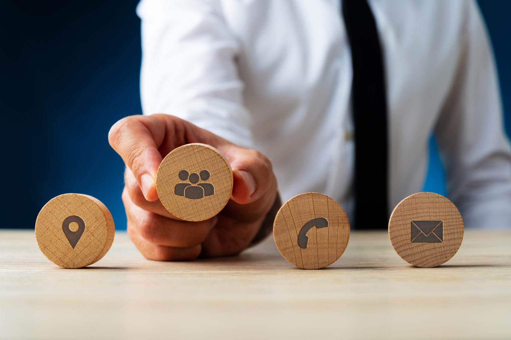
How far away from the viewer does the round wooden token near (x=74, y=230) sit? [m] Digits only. 0.378
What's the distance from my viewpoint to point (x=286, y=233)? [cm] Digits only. 36.9
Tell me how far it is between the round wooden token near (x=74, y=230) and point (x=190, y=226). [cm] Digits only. 6.5
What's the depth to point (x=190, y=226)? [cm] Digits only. 39.9
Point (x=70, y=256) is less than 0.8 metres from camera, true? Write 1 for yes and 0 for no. 1
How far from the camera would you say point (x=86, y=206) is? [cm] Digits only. 37.9
